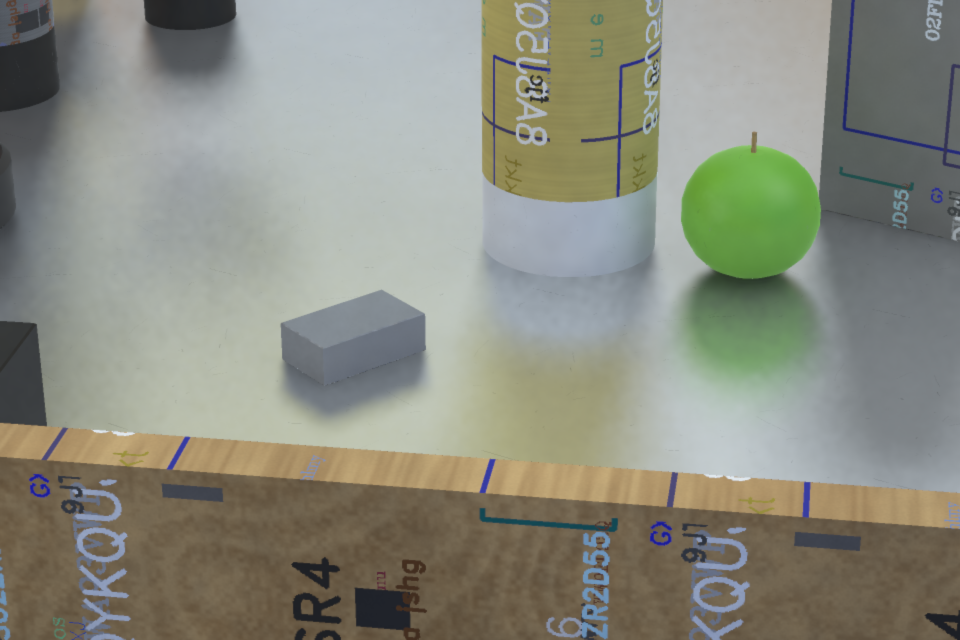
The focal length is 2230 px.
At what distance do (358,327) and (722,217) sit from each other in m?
0.187

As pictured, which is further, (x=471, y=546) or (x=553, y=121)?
(x=553, y=121)

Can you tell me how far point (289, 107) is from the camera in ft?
4.311

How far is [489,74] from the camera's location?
1.079 m

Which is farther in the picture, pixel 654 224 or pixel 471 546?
pixel 654 224

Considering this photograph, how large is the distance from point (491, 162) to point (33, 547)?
472 millimetres

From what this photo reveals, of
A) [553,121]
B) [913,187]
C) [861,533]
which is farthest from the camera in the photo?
[913,187]

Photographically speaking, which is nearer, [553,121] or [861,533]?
[861,533]

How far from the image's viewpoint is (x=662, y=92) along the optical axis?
133.4cm

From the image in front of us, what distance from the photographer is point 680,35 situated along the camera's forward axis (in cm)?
142.9

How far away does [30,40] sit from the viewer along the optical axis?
4.275ft

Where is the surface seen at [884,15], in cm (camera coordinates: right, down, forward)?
(20.1, -15.1, 111.0)

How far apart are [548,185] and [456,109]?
0.800ft

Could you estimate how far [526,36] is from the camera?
1050 millimetres

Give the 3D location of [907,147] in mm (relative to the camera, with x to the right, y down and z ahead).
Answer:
(217, -87, 1130)

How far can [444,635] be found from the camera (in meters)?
0.661

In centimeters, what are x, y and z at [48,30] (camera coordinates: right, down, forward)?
(-25.5, -17.1, 131.6)

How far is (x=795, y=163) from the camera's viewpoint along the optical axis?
1.077 meters

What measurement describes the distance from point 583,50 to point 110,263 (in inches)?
10.32

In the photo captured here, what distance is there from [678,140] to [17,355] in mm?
520

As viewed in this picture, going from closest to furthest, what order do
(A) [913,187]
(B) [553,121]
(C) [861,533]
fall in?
(C) [861,533], (B) [553,121], (A) [913,187]

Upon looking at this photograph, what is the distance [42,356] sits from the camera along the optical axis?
1.022 m

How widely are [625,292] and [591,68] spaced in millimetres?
111
